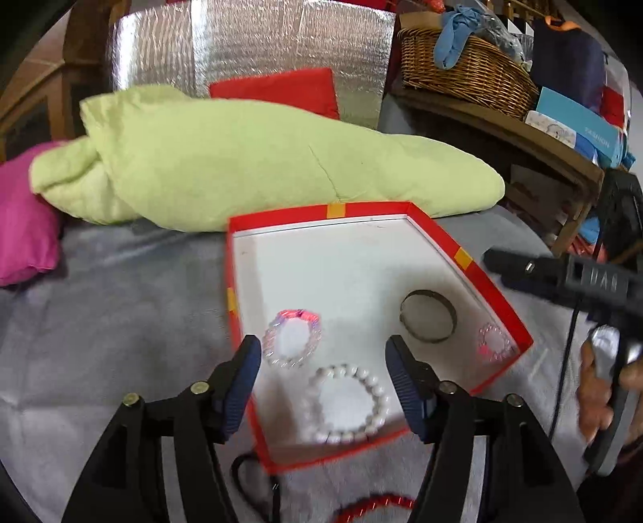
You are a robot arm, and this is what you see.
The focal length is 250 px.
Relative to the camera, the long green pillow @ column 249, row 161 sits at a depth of 25.0 cm.
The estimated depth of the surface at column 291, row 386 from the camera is 17.1 cm.
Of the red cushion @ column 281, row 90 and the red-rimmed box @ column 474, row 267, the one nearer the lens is the red-rimmed box.
